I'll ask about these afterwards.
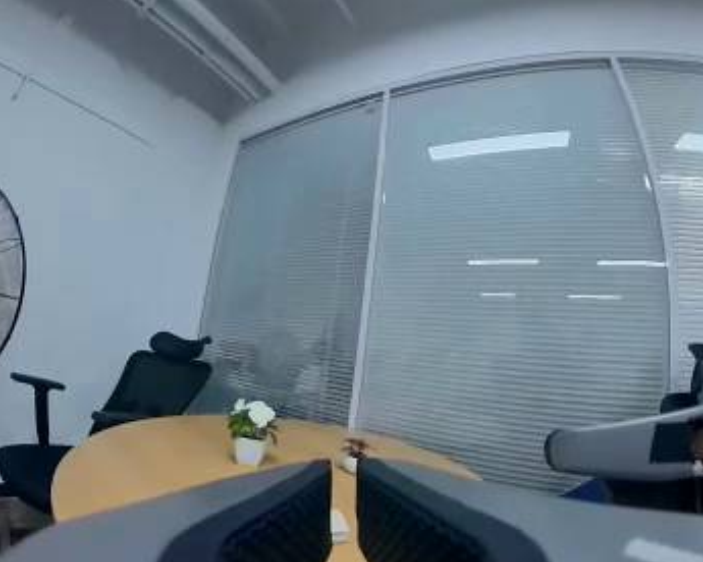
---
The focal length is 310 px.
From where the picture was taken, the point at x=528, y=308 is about 0.99 metres away.
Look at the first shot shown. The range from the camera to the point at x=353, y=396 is 1.17 metres.
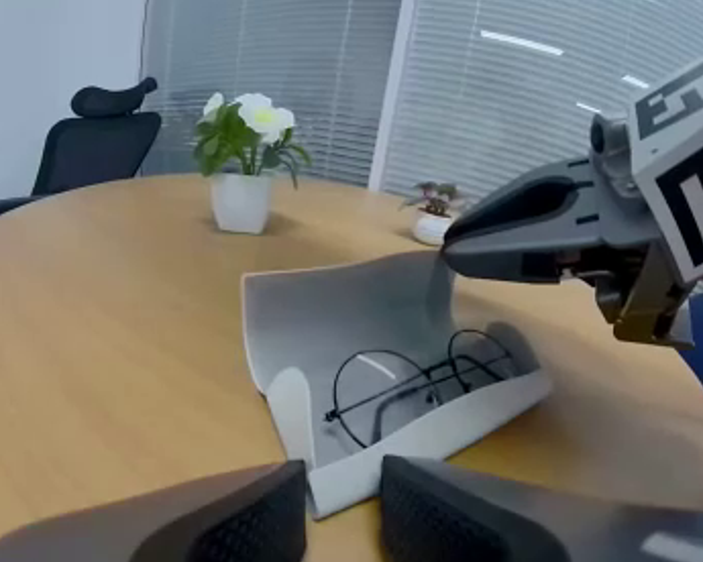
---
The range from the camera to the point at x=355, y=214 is 0.53 metres.
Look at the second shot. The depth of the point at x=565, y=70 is 0.60 metres.
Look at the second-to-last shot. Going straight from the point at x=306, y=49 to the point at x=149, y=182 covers 1.48 metres.
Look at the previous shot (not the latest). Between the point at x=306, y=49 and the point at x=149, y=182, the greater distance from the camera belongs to the point at x=306, y=49.
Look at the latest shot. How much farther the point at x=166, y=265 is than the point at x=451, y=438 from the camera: 0.13 metres.
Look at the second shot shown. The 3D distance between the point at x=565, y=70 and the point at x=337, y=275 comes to 0.87 metres.
